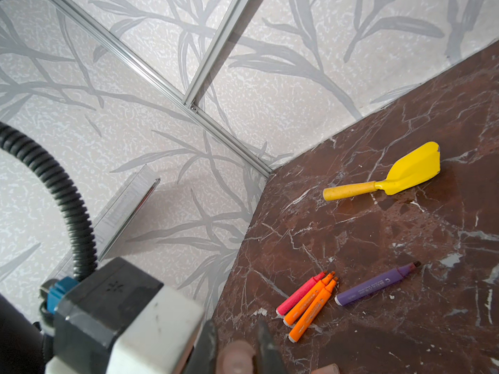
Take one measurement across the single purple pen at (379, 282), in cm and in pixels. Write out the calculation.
Real span ≈ 12.0 cm
Opposite edges: (336, 302), (420, 264)
Span in the image = √((420 − 336)² + (302 − 264)²) = 92 px
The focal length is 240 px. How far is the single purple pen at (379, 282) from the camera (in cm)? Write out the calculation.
Depth = focal length × real span / span in the image = 240 × 12.0 / 92 = 31.3 cm
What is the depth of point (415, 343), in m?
0.265
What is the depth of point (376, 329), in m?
0.305
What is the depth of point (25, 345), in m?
0.130
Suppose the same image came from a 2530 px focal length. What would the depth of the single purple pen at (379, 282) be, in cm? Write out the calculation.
Depth = focal length × real span / span in the image = 2530 × 12.0 / 92 = 330.0 cm
